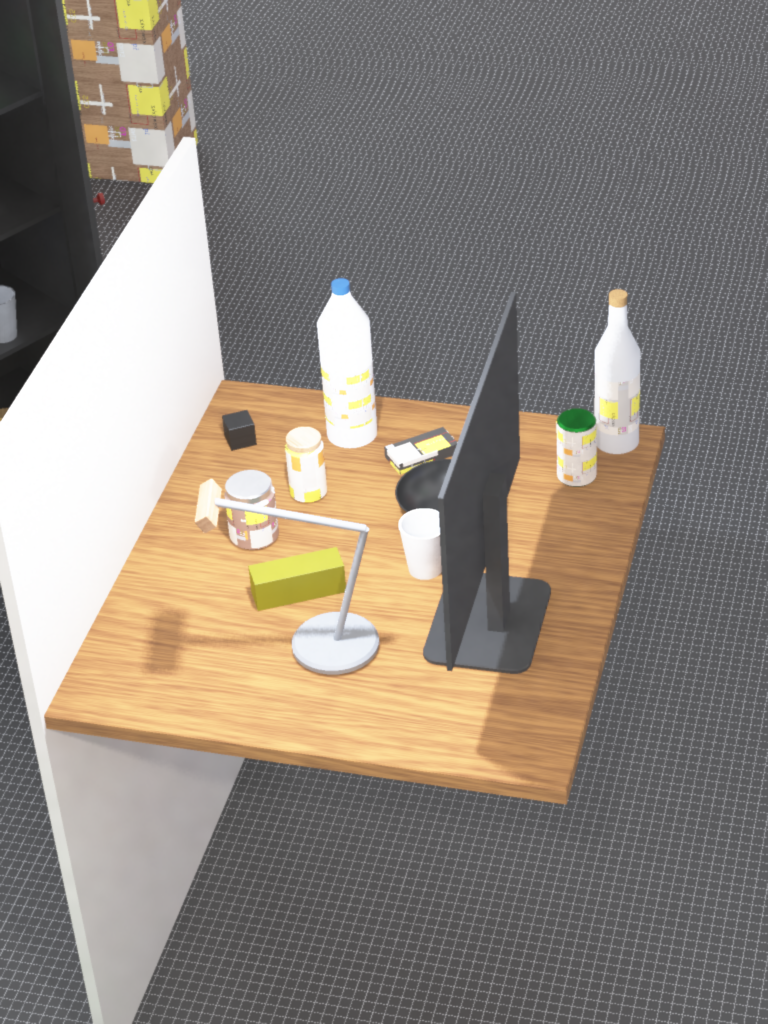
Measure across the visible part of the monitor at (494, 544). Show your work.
Actual size ≈ 54.6 cm
Opposite edges: (482, 669), (516, 318)
Apparent size = √((516 − 482)² + (669 − 318)²) = 353 px
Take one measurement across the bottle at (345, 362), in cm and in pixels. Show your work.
Actual size ≈ 8.5 cm
Opposite edges: (321, 364), (371, 361)
Apparent size = √((371 − 321)² + (364 − 361)²) = 50 px
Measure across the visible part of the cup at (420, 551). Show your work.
Actual size ≈ 11.3 cm
Opposite edges: (418, 509), (422, 579)
Apparent size = √((422 − 418)² + (579 − 509)²) = 70 px
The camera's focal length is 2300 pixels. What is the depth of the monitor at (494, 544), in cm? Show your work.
Distance from the camera = focal length × actual size / apparent size = 2300 × 54.6 / 353 = 355.8 cm
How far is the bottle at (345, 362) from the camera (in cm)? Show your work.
Distance from the camera = focal length × actual size / apparent size = 2300 × 8.5 / 50 = 391.0 cm
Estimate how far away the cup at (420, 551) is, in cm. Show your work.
Distance from the camera = focal length × actual size / apparent size = 2300 × 11.3 / 70 = 371.3 cm
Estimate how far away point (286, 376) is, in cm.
564.3
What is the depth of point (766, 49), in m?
6.824
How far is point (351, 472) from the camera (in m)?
3.942
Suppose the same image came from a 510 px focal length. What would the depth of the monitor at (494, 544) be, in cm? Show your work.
Distance from the camera = focal length × actual size / apparent size = 510 × 54.6 / 353 = 78.9 cm
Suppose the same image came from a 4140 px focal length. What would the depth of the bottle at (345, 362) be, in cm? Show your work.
Distance from the camera = focal length × actual size / apparent size = 4140 × 8.5 / 50 = 703.8 cm
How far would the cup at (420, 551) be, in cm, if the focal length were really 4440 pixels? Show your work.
Distance from the camera = focal length × actual size / apparent size = 4440 × 11.3 / 70 = 716.7 cm
